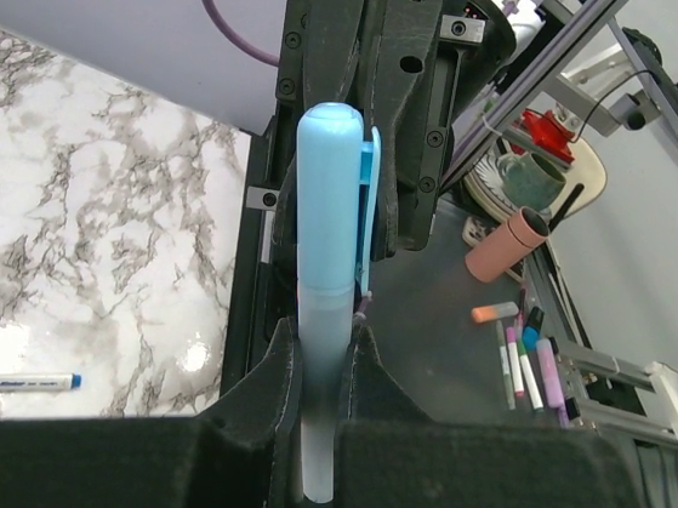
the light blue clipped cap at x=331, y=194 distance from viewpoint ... 104 mm
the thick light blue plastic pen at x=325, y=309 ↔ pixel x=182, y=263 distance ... 451 mm
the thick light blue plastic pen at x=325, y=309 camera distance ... 117 mm
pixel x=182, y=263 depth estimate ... 534 mm
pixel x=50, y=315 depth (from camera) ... 428 mm
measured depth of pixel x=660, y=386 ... 838 mm
